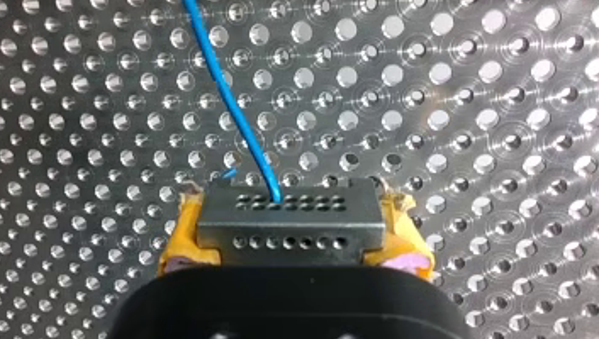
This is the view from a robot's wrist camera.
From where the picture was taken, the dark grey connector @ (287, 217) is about 119 mm away.
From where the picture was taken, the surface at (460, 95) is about 224 mm away.
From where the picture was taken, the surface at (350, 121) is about 237 mm away.
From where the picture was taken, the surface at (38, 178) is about 293 mm away.
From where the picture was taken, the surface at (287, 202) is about 125 mm away.
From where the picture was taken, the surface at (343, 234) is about 117 mm away.
